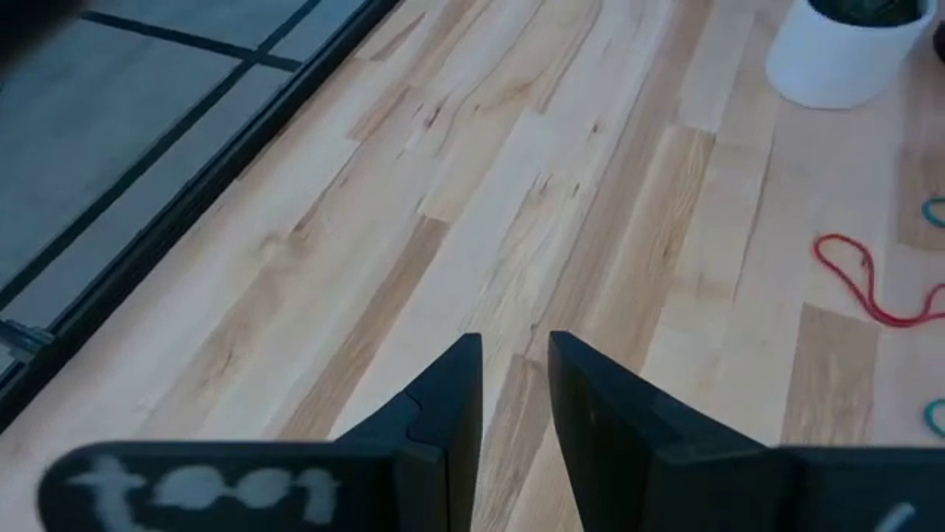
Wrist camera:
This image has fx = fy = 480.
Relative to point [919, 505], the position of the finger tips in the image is higher.
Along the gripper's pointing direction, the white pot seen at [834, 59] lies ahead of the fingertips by 0.332 meters.
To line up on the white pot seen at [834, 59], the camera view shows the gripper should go up.
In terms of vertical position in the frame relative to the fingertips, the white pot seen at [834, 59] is further up.
